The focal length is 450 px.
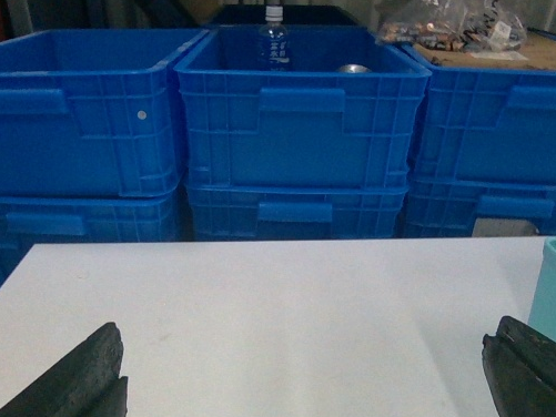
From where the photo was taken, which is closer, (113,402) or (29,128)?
(113,402)

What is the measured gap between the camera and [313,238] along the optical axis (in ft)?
2.158

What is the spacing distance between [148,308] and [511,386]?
0.431 metres

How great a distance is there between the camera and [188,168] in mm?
644

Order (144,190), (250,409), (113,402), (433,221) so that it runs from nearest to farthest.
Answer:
(113,402) → (250,409) → (144,190) → (433,221)

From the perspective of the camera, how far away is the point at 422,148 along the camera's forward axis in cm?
64.4

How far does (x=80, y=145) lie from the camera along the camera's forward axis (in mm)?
542

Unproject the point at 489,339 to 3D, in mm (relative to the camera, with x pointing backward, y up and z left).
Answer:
(-106, -31, -50)

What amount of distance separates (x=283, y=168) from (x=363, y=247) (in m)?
0.150

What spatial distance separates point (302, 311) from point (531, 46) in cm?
68.4

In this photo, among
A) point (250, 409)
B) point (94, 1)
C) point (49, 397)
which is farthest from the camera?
point (94, 1)

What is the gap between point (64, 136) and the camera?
53.6 centimetres

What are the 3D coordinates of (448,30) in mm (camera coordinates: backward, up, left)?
(-774, 301, -288)

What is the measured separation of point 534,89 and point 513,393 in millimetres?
596

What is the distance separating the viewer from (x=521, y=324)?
9.3 centimetres

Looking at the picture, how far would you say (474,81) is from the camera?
0.593 m

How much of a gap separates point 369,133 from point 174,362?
1.202 ft

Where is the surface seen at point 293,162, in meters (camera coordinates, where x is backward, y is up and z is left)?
(-0.606, 0.061, -0.021)

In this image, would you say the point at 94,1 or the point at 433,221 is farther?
the point at 94,1

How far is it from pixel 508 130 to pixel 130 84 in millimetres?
496

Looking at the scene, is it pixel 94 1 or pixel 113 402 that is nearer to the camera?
pixel 113 402

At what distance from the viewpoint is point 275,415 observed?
360 millimetres

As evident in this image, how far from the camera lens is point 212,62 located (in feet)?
2.649
